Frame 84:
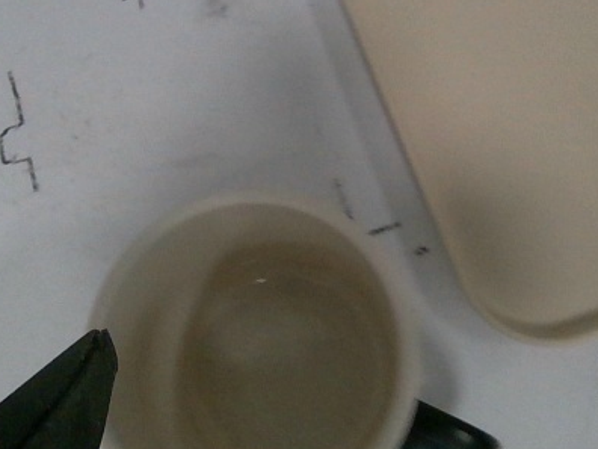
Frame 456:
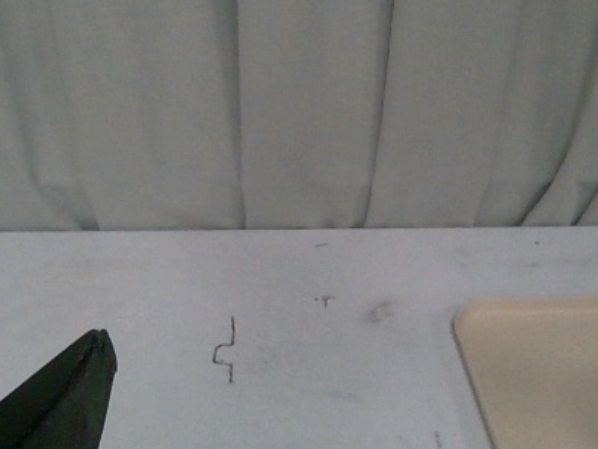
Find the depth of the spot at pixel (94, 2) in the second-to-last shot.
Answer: About 32 centimetres
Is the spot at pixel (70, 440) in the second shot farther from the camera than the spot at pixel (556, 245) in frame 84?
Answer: No
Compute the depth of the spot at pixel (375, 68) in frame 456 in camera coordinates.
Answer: About 48 centimetres
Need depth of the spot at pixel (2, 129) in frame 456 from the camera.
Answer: About 50 centimetres
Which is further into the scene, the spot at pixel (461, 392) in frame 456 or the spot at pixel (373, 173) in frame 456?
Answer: The spot at pixel (373, 173) in frame 456
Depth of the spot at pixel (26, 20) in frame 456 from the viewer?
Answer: About 46 centimetres
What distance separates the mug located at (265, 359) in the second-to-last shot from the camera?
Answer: About 25 centimetres
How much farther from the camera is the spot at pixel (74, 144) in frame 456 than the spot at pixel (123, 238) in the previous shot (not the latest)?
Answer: 24 centimetres
